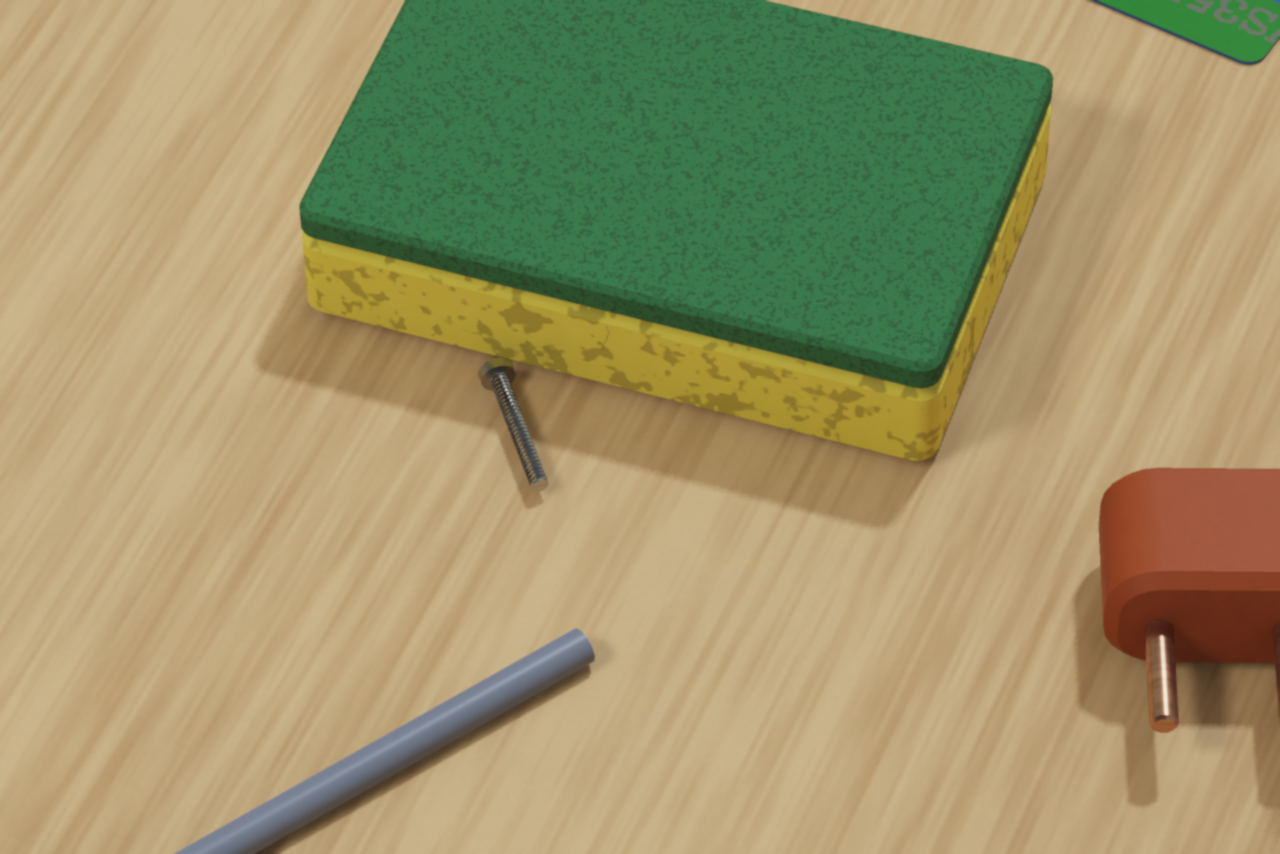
the surface at 194,422 depth value	78.0 cm
depth reading for the bolt located at 500,383	77.9 cm
depth to the sponge located at 687,203	77.5 cm
